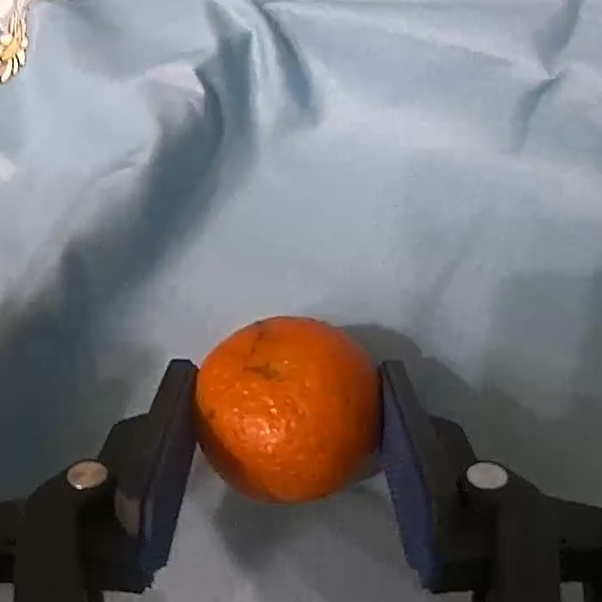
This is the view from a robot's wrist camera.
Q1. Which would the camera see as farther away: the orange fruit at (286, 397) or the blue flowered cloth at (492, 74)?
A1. It would be the blue flowered cloth.

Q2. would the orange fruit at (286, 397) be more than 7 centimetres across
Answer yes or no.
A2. No.

